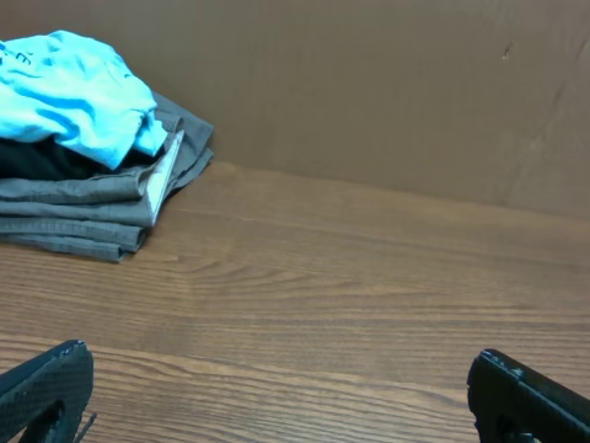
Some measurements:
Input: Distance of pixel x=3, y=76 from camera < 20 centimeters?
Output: Nope.
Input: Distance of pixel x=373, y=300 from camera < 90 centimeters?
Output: Yep.
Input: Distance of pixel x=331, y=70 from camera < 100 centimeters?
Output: Yep.
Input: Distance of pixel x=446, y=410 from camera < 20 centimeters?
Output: Nope.
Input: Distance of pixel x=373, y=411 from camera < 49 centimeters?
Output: Yep.
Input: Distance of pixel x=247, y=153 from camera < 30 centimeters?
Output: Nope.
